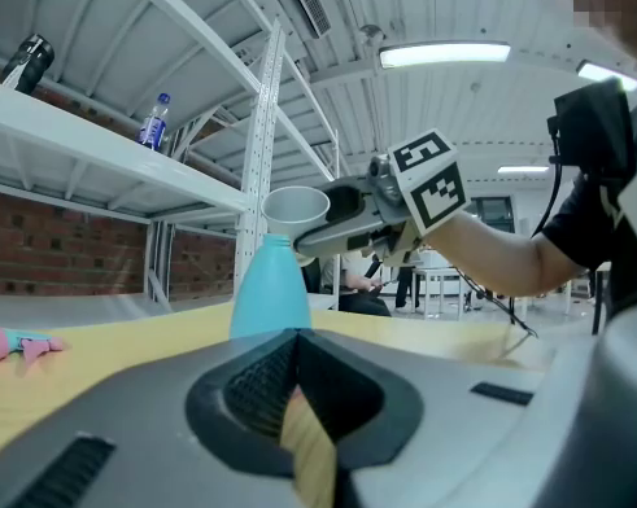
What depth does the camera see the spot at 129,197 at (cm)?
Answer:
40.1 centimetres.
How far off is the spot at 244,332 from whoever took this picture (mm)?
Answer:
153 millimetres.
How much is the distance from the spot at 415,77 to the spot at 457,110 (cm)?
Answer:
93.1 centimetres.
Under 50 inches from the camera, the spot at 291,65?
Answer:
Yes.
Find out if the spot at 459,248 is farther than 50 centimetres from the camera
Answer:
No.
